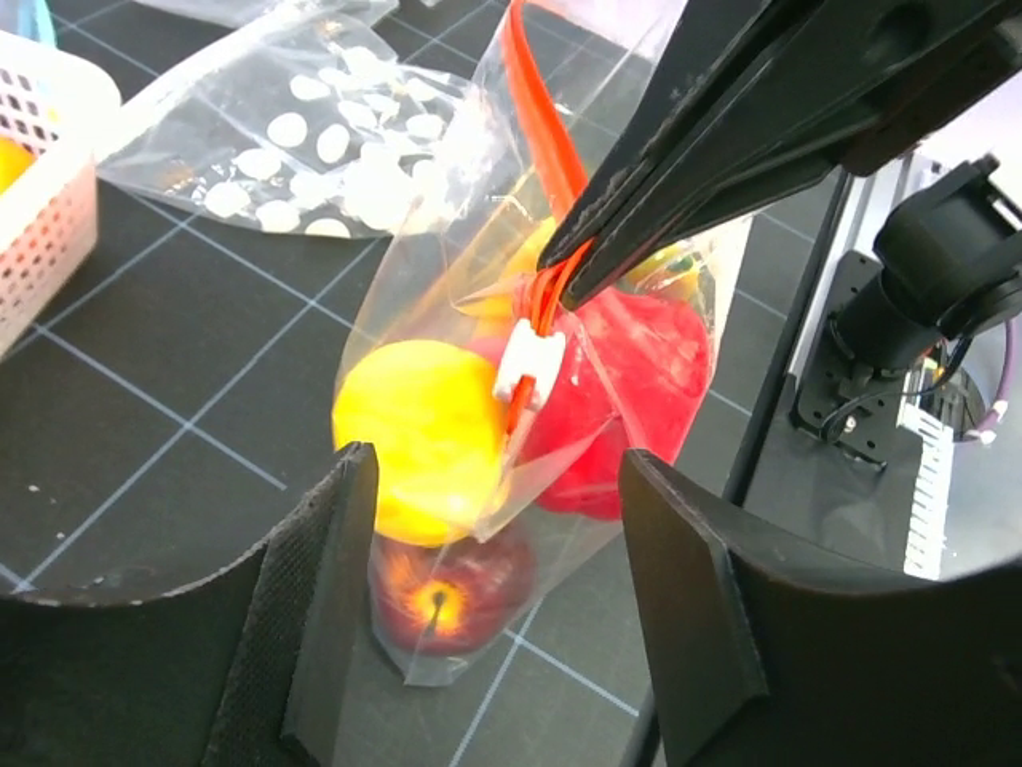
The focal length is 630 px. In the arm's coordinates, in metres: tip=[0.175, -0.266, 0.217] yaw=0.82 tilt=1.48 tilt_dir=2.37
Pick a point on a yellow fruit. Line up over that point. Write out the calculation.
Yellow fruit: pixel (16, 158)
Where the gripper would land: (434, 647)
Error right in the picture: about -0.246 m
Error up in the picture: about 0.227 m
Picture right, in the arm's axes = (cos(yaw), sin(yaw)) = (cos(0.82), sin(0.82)) = (0.682, 0.731)
Picture up, in the arm's axes = (-sin(yaw), cos(yaw)) = (-0.731, 0.682)
Move = error right * picture right + error up * picture up = -0.246 * (0.682, 0.731) + 0.227 * (-0.731, 0.682) = (-0.334, -0.025) m
Target = tip + move = (0.175, -0.266) + (-0.334, -0.025) = (-0.159, -0.291) m
Distance to move = sqrt((-0.334)^2 + (-0.025)^2) = 0.335 m
Lined up already (within 0.02 m)? 0.335 >= 0.02, so no
